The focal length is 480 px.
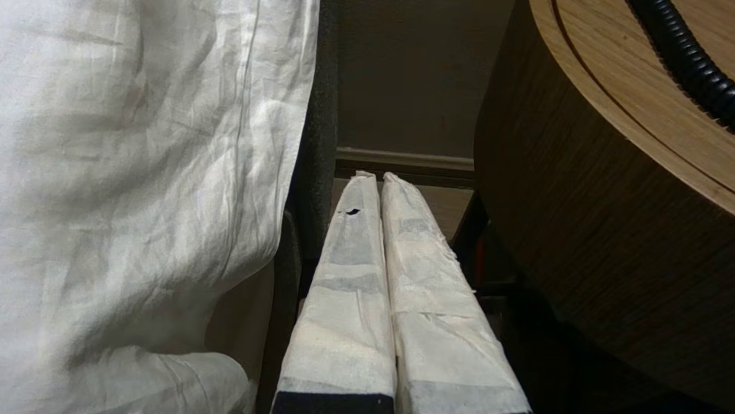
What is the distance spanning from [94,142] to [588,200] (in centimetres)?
25.3

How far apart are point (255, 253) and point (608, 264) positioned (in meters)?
0.205

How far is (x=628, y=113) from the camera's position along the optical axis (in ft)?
0.833

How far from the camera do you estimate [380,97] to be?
767 mm

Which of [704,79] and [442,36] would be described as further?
[442,36]

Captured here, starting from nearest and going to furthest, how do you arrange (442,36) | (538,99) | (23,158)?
1. (23,158)
2. (538,99)
3. (442,36)

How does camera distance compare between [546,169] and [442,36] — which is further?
[442,36]

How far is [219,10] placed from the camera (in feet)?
0.808

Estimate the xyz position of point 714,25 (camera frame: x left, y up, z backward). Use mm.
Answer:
(-205, 107, -297)

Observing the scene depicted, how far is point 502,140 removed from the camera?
0.358 metres

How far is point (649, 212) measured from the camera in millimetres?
249

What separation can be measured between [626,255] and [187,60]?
25.5 centimetres

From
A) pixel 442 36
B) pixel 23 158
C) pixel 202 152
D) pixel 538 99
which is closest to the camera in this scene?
pixel 23 158

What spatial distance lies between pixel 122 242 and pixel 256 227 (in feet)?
0.257

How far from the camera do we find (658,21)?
0.932ft

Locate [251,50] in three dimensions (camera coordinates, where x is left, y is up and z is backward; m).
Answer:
(0.063, 0.085, -0.256)

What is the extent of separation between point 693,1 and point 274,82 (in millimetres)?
263

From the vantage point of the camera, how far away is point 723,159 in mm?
240

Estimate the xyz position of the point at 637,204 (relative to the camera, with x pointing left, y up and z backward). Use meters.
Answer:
(-0.137, 0.001, -0.252)

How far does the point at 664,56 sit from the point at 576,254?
0.403ft

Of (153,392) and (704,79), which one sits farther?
(704,79)

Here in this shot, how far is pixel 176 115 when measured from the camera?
211 millimetres

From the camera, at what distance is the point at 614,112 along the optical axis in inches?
9.86
